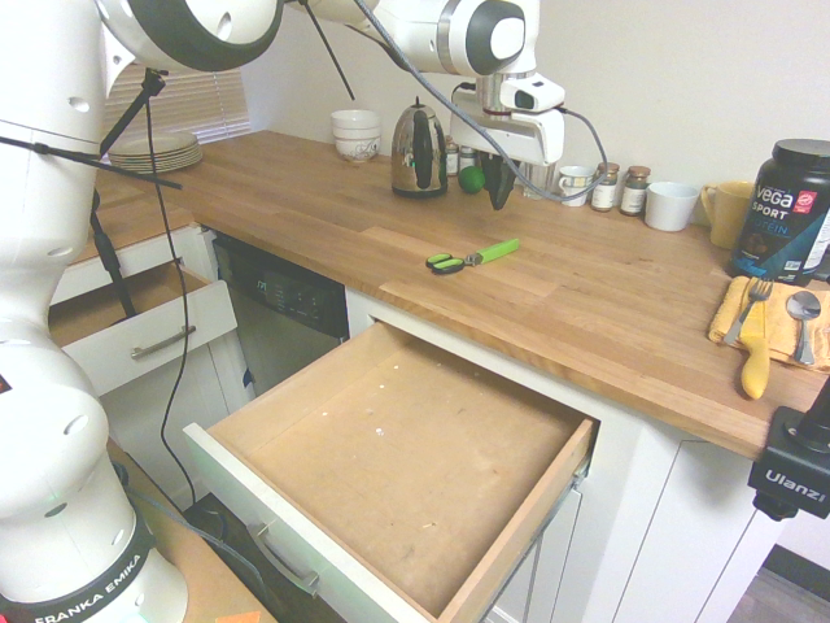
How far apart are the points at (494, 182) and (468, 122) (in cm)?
10.3
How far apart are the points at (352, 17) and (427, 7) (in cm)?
19.1
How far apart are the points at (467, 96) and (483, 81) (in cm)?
7.5
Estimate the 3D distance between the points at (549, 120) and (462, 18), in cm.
18.2
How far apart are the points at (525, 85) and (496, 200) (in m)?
0.196
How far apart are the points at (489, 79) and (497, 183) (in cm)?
16.7
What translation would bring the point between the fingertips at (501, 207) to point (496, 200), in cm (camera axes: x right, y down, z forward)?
-1.1, -0.8, -1.2
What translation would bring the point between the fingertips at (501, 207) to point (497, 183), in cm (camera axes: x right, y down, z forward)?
-1.2, -3.2, -3.0
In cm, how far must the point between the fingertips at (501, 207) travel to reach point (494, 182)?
4.7
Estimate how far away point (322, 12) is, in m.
0.477
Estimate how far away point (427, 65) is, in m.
0.680
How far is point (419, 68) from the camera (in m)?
0.697
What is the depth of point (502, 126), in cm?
76.9
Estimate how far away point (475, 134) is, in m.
0.810
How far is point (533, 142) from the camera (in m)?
0.738
